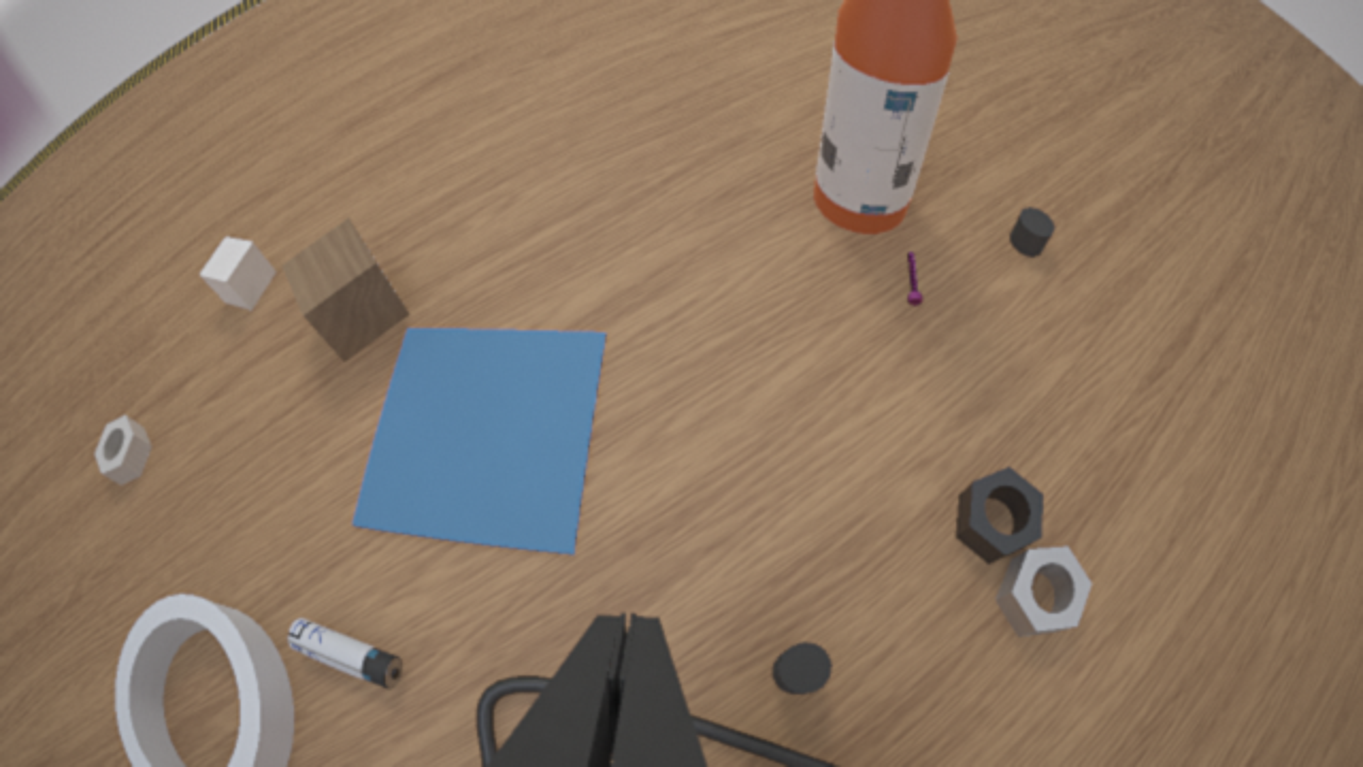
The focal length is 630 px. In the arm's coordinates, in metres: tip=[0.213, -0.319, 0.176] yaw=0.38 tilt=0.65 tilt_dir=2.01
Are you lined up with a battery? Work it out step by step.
Battery: pixel (346, 653)
Going straight down, the gripper lands at: (672, 675)
Error right in the image ≈ -0.128 m
Error up in the image ≈ -0.004 m
Image right, in the arm's axes = (cos(yaw), sin(yaw)) = (cos(0.38), sin(0.38)) = (0.929, 0.371)
Image up, in the arm's axes = (-sin(yaw), cos(yaw)) = (-0.371, 0.929)
Move = error right * image right + error up * image up = -0.128 * (0.929, 0.371) + (-0.004) * (-0.371, 0.929) = (-0.117, -0.051) m
Target = tip + move = (0.213, -0.319) + (-0.117, -0.051) = (0.096, -0.370) m
Distance to move = sqrt((-0.117)^2 + (-0.051)^2) = 0.128 m
Lined up (within 0.02 m)? 0.128 >= 0.02, so no
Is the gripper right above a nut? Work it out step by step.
Nut: pixel (1014, 501)
Going straight down, the gripper lands at: (672, 675)
Error right in the image ≈ 0.138 m
Error up in the image ≈ 0.061 m
Image right, in the arm's axes = (cos(yaw), sin(yaw)) = (cos(0.38), sin(0.38)) = (0.929, 0.371)
Image up, in the arm's axes = (-sin(yaw), cos(yaw)) = (-0.371, 0.929)
Move = error right * image right + error up * image up = 0.138 * (0.929, 0.371) + 0.061 * (-0.371, 0.929) = (0.106, 0.108) m
Target = tip + move = (0.213, -0.319) + (0.106, 0.108) = (0.319, -0.211) m
Distance to move = sqrt(0.106^2 + 0.108^2) = 0.151 m
Lined up (within 0.02 m)? 0.151 >= 0.02, so no
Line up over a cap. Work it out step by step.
Cap: pixel (801, 670)
Going straight down, the gripper lands at: (672, 675)
Error right in the image ≈ 0.043 m
Error up in the image ≈ 0.000 m
Image right, in the arm's axes = (cos(yaw), sin(yaw)) = (cos(0.38), sin(0.38)) = (0.929, 0.371)
Image up, in the arm's axes = (-sin(yaw), cos(yaw)) = (-0.371, 0.929)
Move = error right * image right + error up * image up = 0.043 * (0.929, 0.371) + 0.000 * (-0.371, 0.929) = (0.040, 0.016) m
Target = tip + move = (0.213, -0.319) + (0.040, 0.016) = (0.253, -0.303) m
Distance to move = sqrt(0.040^2 + 0.016^2) = 0.043 m
Lined up to begin with (within 0.02 m)? 0.043 >= 0.02, so no
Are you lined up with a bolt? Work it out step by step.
Bolt: pixel (914, 292)
Going straight down, the gripper lands at: (672, 675)
Error right in the image ≈ 0.111 m
Error up in the image ≈ 0.165 m
Image right, in the arm's axes = (cos(yaw), sin(yaw)) = (cos(0.38), sin(0.38)) = (0.929, 0.371)
Image up, in the arm's axes = (-sin(yaw), cos(yaw)) = (-0.371, 0.929)
Move = error right * image right + error up * image up = 0.111 * (0.929, 0.371) + 0.165 * (-0.371, 0.929) = (0.042, 0.194) m
Target = tip + move = (0.213, -0.319) + (0.042, 0.194) = (0.255, -0.125) m
Distance to move = sqrt(0.042^2 + 0.194^2) = 0.198 m
Lined up (within 0.02 m)? 0.198 >= 0.02, so no
